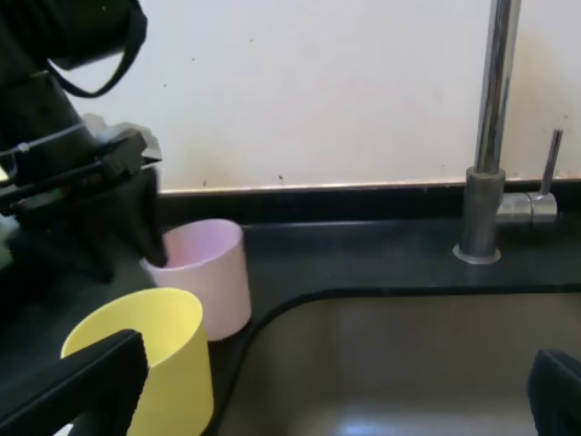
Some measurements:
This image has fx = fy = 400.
If this photo were rotated 90 degrees clockwise, would the faucet @ (490, 207) end up nearer the top or bottom?
Bottom.
To get rid of the faucet @ (490, 207) with a single half-width crop, which side should I cut away, right or left?
Right.
In a nearest-first ordering of the yellow cup @ (160, 310) and the faucet @ (490, 207) by distance from the camera, would placing the faucet @ (490, 207) second be correct or wrong?
Correct.
If a depth cutoff kept only the closer of the yellow cup @ (160, 310) and the faucet @ (490, 207), would the yellow cup @ (160, 310) be cut out?
No.
Scrolling through this picture from its lower end, which of the yellow cup @ (160, 310) or the faucet @ (490, 207) do you come across first?
The yellow cup.
